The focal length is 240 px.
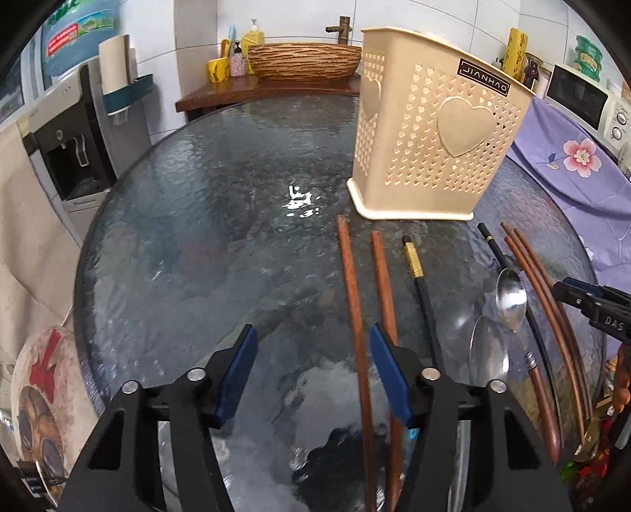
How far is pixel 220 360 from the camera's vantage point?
3.11 inches

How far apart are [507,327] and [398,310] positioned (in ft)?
0.315

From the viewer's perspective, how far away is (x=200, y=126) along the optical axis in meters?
0.350

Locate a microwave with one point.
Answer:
(583, 98)

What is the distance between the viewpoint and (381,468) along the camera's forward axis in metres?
0.091

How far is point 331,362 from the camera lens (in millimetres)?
130

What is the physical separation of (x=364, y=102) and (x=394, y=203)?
8.9cm

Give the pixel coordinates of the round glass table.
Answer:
[196,236]

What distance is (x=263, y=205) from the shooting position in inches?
8.26

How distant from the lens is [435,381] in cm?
6.5

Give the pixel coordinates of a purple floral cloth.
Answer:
[571, 177]

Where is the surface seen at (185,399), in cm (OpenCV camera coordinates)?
(-3.9, 4.0, 5.7)

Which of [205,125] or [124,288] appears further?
[205,125]

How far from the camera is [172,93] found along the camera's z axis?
53.5 cm

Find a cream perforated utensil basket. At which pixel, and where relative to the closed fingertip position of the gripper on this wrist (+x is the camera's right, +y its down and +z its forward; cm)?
(434, 130), offset (8.3, -12.9, 0.5)

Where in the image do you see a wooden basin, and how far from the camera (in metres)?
(303, 63), 0.506 metres

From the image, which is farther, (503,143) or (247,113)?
(247,113)

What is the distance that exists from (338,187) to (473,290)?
15.8cm

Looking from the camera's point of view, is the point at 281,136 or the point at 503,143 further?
the point at 281,136

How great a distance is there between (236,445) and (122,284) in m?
0.150

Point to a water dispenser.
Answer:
[71, 149]

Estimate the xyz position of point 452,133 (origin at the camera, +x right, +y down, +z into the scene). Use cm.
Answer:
(10.0, -9.6, 13.6)

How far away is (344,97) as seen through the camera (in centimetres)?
49.2
